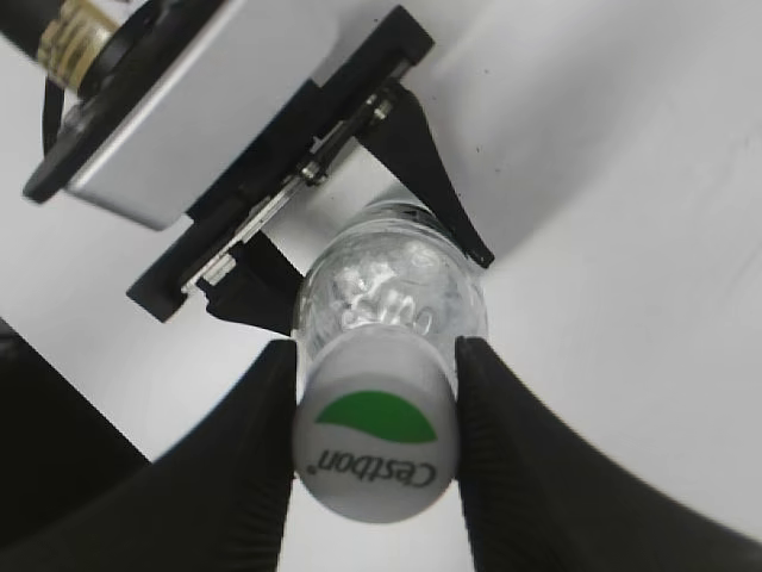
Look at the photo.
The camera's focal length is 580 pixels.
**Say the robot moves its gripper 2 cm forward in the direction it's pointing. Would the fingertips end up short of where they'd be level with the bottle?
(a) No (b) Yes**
(b)

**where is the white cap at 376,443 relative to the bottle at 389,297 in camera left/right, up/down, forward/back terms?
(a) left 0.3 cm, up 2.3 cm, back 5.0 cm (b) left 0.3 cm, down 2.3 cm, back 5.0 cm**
(b)

